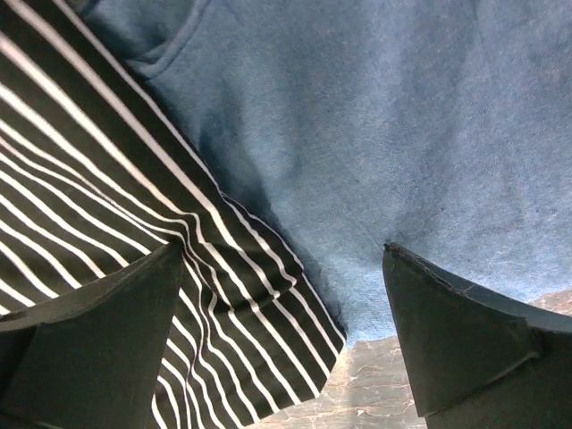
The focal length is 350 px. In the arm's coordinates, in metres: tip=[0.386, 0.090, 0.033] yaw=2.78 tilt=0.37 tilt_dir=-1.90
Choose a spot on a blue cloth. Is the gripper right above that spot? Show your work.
Blue cloth: at (368, 124)
Where the gripper would land: (281, 255)
Offset right in the image ≈ 0.031 m
Offset up in the image ≈ 0.057 m
Image right, in the arm's axes = (cos(yaw), sin(yaw)) = (cos(2.78), sin(2.78)) = (-0.935, 0.354)
Image up, in the arm's axes = (-sin(yaw), cos(yaw)) = (-0.354, -0.935)
Move = offset right * image right + offset up * image up = 0.031 * (-0.935, 0.354) + 0.057 * (-0.354, -0.935) = (-0.049, -0.042) m
New position = tip + move = (0.386, 0.090) + (-0.049, -0.042) = (0.337, 0.048) m
Length of the move = sqrt((-0.049)^2 + (-0.042)^2) = 0.065 m
Lined up (within 0.02 m)? 0.065 >= 0.02, so no
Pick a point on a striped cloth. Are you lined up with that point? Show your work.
Striped cloth: at (104, 183)
Where the gripper would land: (281, 255)
Offset right in the image ≈ -0.065 m
Offset up in the image ≈ 0.035 m
Image right, in the arm's axes = (cos(yaw), sin(yaw)) = (cos(2.78), sin(2.78)) = (-0.935, 0.354)
Image up, in the arm's axes = (-sin(yaw), cos(yaw)) = (-0.354, -0.935)
Move = offset right * image right + offset up * image up = -0.065 * (-0.935, 0.354) + 0.035 * (-0.354, -0.935) = (0.048, -0.056) m
New position = tip + move = (0.386, 0.090) + (0.048, -0.056) = (0.434, 0.034) m
Length of the move = sqrt(0.048^2 + (-0.056)^2) = 0.074 m
Lined up (within 0.02 m)? 0.074 >= 0.02, so no
